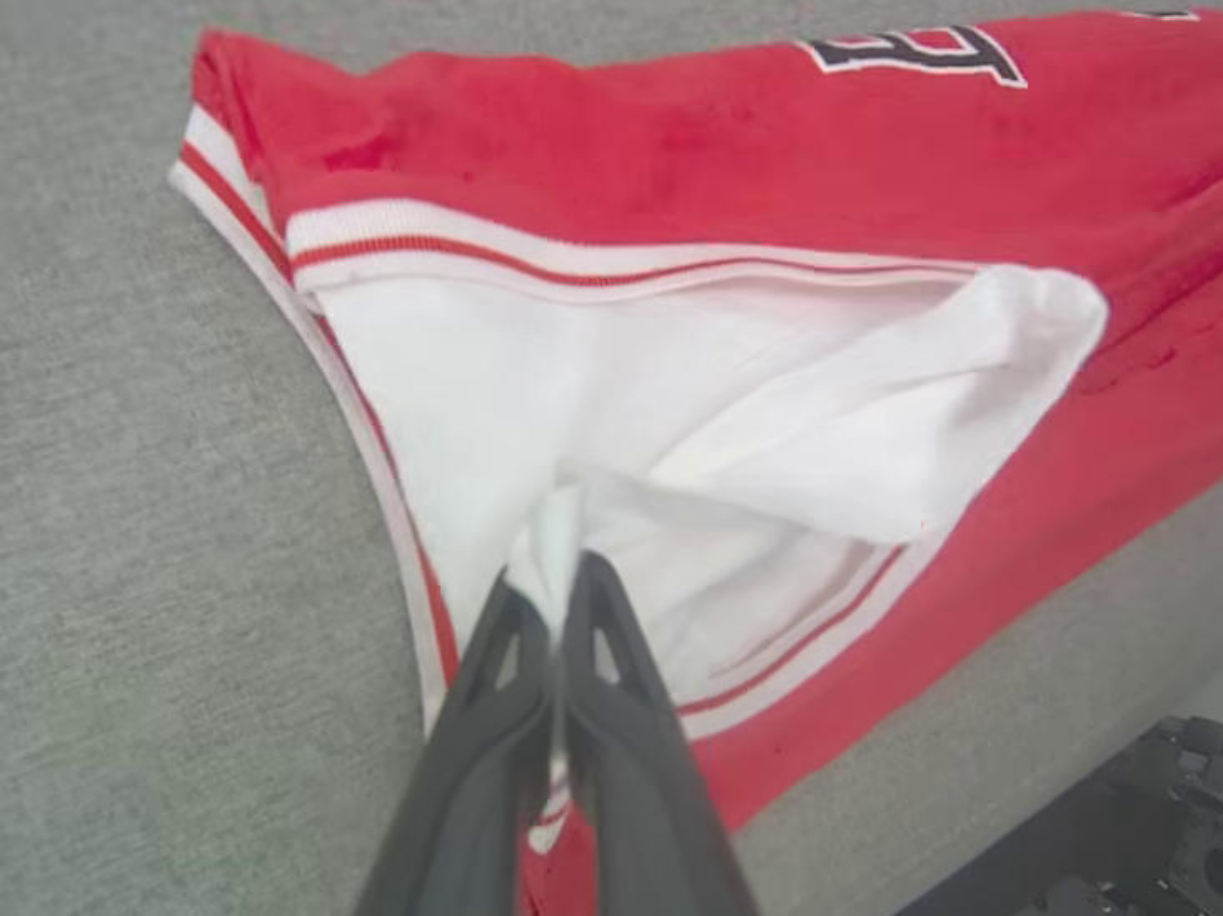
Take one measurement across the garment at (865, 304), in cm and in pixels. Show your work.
Real span ≈ 18.0 cm
Opposite edges: (858, 35), (878, 721)
Span in the image = sqrt((878 - 858)^2 + (721 - 35)^2) = 686 px
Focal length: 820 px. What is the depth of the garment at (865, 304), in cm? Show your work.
Distance = focal length * real span / span in the image = 820 * 18.0 / 686 = 21.5 cm
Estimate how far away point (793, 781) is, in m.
0.189
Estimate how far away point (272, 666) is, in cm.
15.8
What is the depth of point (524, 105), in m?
0.178
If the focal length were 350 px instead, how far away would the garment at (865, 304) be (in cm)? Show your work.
Distance = focal length * real span / span in the image = 350 * 18.0 / 686 = 9.2 cm
